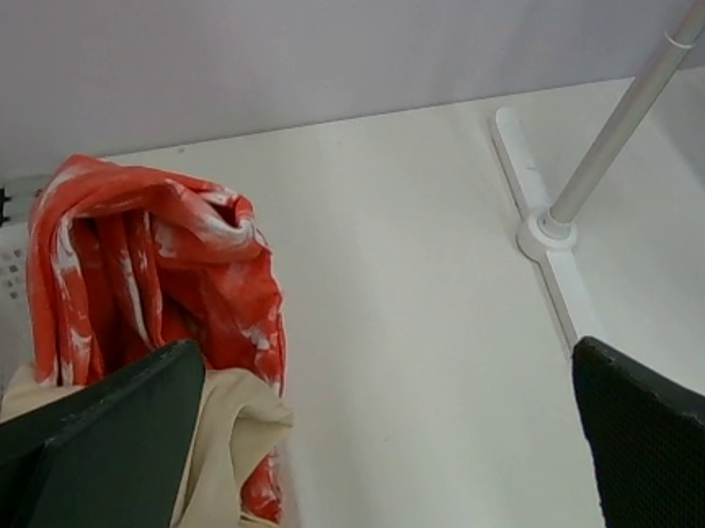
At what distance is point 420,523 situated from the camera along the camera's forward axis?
0.51 metres

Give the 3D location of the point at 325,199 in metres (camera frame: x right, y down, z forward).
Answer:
(-0.029, -0.070, 0.703)

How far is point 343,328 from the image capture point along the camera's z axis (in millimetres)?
610

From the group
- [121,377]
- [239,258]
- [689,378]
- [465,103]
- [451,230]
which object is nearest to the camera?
[121,377]

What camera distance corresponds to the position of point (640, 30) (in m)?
0.77

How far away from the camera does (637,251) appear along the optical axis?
0.67m

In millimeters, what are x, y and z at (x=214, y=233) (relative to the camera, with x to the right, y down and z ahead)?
(-78, -17, 364)

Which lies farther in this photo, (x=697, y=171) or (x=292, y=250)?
(x=697, y=171)

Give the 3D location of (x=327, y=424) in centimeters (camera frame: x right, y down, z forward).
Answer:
(-2.2, 14.0, 55.4)

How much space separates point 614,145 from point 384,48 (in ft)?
0.94

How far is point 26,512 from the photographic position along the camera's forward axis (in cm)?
8.2

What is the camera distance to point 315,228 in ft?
2.23

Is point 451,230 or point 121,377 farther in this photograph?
point 451,230

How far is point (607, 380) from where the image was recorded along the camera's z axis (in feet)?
0.40

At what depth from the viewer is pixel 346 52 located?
0.70m

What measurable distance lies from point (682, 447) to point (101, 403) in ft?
0.30

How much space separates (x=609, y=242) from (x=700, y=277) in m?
0.10

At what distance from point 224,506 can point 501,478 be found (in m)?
0.25

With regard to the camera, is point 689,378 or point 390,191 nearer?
point 689,378

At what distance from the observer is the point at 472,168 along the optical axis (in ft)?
2.40

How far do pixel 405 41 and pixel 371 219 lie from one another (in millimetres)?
203

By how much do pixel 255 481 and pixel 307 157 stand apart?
0.41m

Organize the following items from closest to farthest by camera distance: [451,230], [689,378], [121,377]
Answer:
[121,377] < [689,378] < [451,230]
